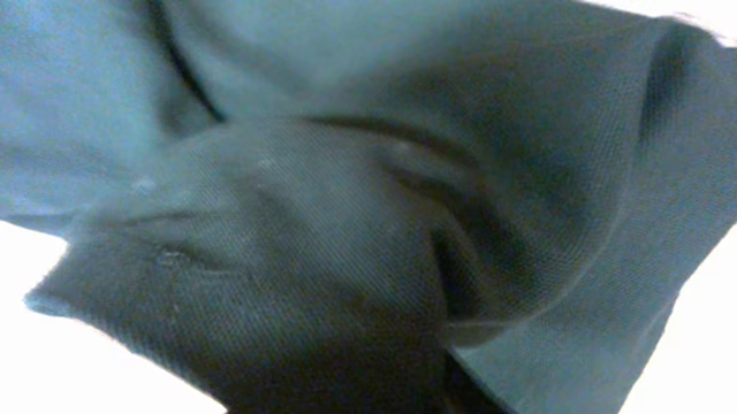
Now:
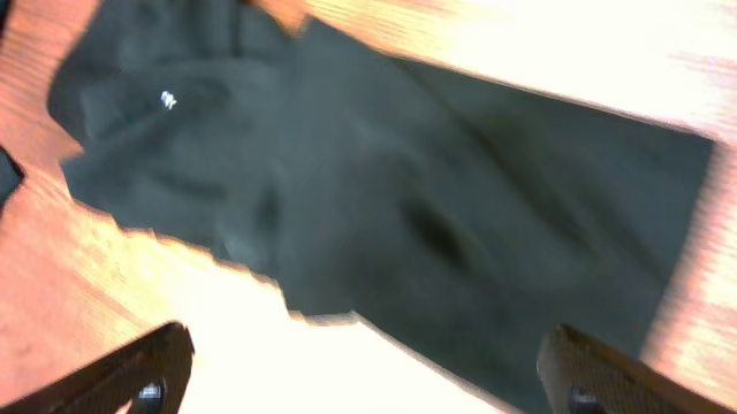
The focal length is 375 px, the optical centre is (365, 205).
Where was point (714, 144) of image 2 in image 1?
[701, 41]
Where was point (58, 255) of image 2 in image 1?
out of view
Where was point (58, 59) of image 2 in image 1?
out of view
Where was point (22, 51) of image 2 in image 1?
out of view
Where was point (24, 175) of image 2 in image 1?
out of view
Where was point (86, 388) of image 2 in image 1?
on the gripper
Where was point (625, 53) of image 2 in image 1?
out of view
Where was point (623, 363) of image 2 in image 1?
on the gripper
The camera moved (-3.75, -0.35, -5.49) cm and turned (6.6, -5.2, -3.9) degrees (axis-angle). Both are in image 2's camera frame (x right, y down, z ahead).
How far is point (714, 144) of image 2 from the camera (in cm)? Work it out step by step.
Same point in image 1: (701, 41)
Lens distortion: small
With the camera's turn undone = (701, 41) rotated by (-6.6, 5.2, 3.9) degrees = (762, 103)
Parallax in x = 762 - 714 = 48 px
Pixels from centre = 762 - 365 = 397 px
Depth = (focal length * move right - pixels from centre * move ahead) / parallax = (375 * (-3.75) - 397 * (-5.49)) / 48 = (-1406.25 - (-2179.53)) / 48 = 773.28 / 48 = 16.1 cm
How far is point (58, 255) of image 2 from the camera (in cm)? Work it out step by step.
Same point in image 1: out of view, so can't triangulate
Estimated depth: about 32.0 cm
